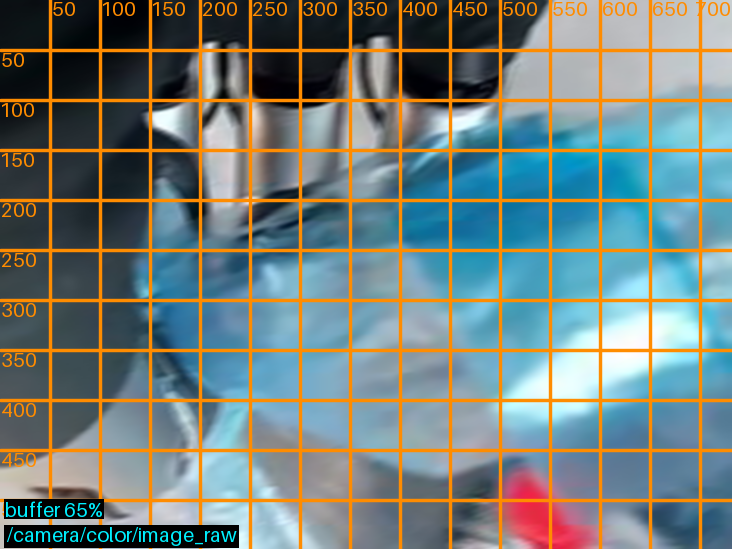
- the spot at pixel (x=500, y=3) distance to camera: 4.0 inches
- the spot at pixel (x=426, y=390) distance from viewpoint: 4.5 inches
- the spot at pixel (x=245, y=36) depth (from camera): 3.5 inches
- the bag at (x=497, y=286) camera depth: 5.0 inches
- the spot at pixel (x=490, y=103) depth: 5.1 inches
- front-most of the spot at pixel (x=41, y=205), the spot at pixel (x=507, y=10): the spot at pixel (x=41, y=205)
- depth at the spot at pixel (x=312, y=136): 5.3 inches
